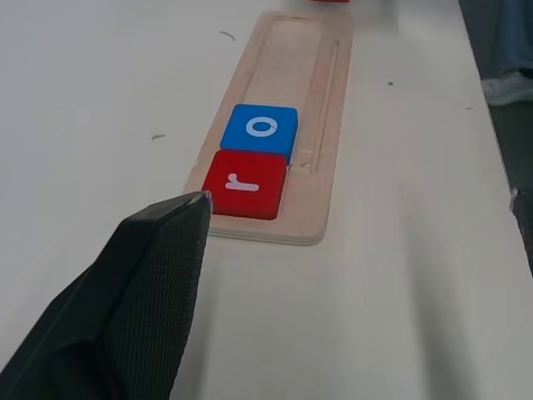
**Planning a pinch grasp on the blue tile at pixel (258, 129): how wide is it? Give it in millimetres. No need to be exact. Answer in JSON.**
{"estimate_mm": 33}

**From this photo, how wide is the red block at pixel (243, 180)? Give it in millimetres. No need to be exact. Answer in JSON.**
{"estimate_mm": 34}

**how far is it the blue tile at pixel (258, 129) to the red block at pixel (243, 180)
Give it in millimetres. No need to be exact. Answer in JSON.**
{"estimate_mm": 32}

